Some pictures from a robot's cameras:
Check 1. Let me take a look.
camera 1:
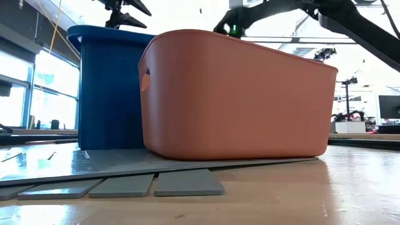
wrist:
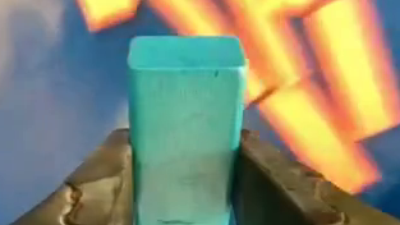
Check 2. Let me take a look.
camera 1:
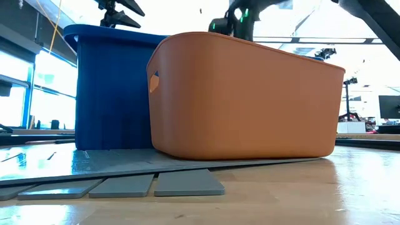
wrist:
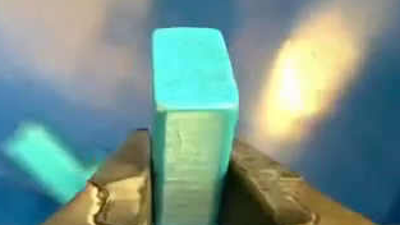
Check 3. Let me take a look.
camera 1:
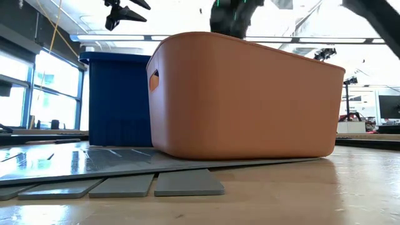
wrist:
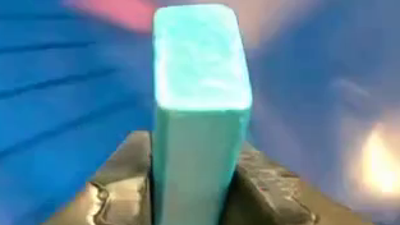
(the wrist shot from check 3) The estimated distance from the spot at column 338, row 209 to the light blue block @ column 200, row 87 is 0.029 metres.
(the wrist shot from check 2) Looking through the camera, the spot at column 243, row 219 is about 0.078 metres away.
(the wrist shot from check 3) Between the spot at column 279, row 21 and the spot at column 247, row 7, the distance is 0.025 metres.
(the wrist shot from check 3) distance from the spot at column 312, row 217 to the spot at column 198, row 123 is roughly 0.022 metres
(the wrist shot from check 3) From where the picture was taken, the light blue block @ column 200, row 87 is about 0.071 metres away.
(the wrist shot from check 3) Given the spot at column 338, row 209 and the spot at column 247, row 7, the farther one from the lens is the spot at column 247, row 7.
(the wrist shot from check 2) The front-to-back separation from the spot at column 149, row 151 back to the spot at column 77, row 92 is 0.158 metres.
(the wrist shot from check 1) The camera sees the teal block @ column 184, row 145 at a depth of 0.094 metres.
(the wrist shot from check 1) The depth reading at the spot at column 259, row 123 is 0.230 metres.
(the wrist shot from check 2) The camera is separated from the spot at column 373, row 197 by 0.274 metres.
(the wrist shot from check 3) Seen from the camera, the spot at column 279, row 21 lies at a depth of 0.308 metres.
